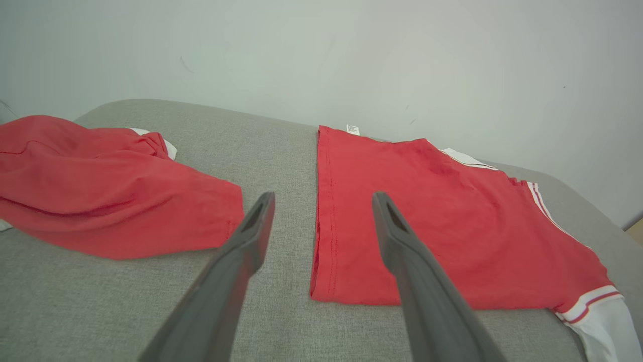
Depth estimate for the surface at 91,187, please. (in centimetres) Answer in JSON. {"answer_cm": 19}
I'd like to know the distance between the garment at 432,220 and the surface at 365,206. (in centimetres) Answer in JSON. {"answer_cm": 9}
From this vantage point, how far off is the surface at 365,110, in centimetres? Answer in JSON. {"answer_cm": 64}
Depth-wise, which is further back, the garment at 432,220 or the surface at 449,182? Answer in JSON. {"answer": "surface at 449,182"}
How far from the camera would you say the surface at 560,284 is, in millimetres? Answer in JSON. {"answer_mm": 267}
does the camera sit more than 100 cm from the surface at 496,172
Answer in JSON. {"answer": false}
